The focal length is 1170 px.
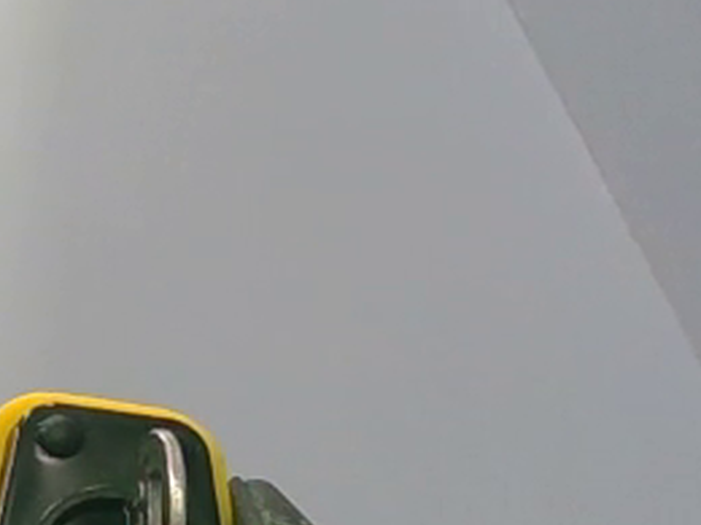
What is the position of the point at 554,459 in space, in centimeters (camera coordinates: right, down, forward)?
(14.1, 14.1, 86.8)

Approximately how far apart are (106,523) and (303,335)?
666 mm

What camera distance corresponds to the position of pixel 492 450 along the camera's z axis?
84.4 cm

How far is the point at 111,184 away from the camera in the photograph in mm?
735

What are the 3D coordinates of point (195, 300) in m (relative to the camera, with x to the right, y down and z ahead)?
(-0.100, 0.024, 0.751)

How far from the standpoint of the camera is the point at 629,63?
33.75 inches

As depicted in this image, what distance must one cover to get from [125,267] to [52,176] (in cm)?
7.3

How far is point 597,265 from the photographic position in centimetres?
91.1

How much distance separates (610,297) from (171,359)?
349 millimetres

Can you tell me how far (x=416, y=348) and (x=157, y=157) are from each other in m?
0.222

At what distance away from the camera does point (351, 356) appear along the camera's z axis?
800 mm

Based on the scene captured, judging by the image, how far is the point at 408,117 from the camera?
851 mm

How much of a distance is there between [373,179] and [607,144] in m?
0.188

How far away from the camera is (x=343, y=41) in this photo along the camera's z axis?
0.835 m

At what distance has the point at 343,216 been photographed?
0.813 meters

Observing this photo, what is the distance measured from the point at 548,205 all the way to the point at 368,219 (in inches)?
5.92

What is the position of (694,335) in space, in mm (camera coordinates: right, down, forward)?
(249, 57, 934)

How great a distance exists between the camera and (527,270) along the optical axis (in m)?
0.880
